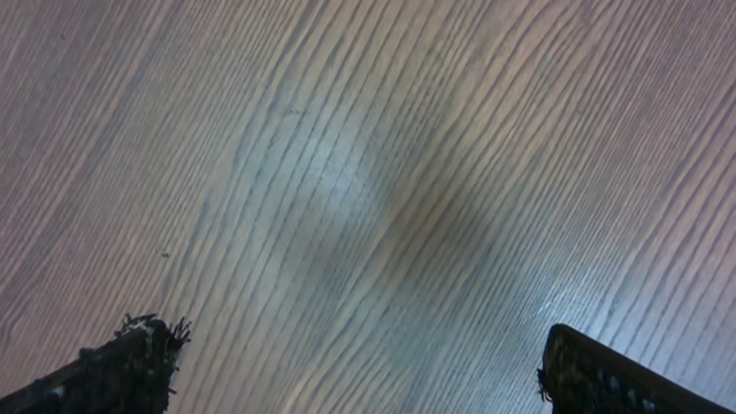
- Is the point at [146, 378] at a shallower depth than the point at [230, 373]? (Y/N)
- Y.
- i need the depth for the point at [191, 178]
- Estimated at 26.6 cm.
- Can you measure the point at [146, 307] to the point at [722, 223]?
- Somewhere around 41.6 cm.
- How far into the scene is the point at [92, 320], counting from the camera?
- Somewhere near 27.1 cm.
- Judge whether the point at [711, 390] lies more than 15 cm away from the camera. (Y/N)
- Y.
